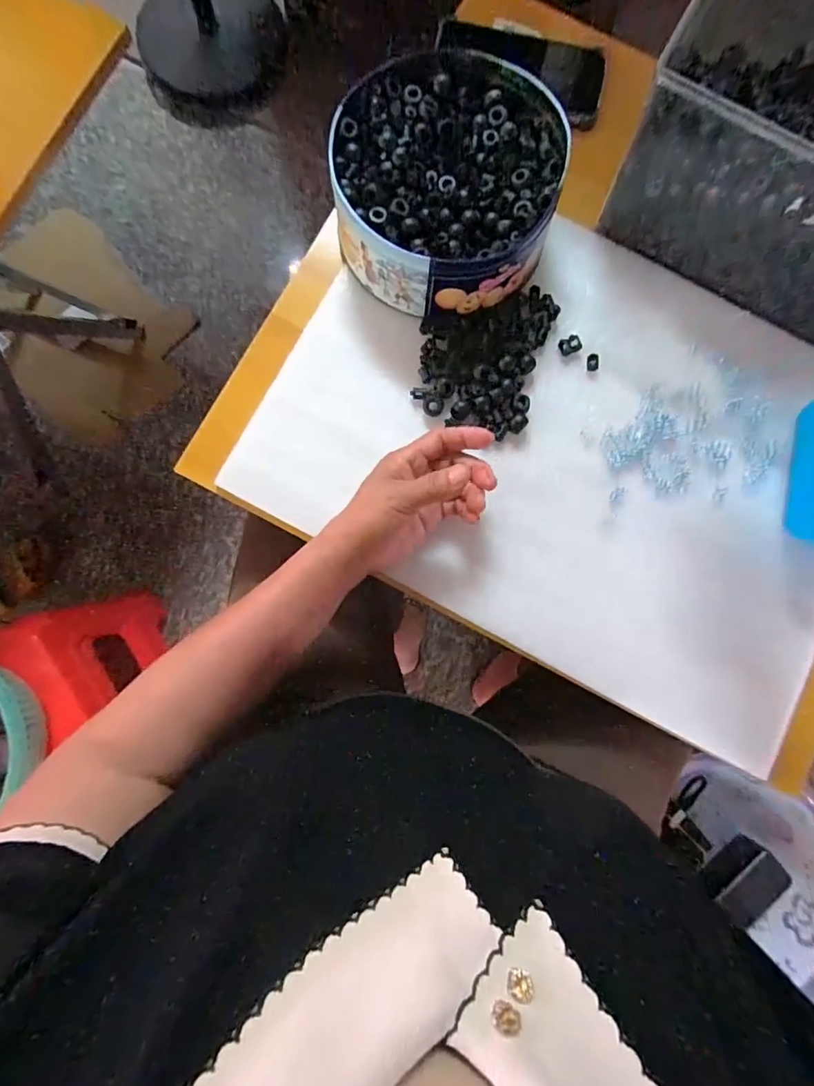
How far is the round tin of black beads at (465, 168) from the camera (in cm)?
40.8
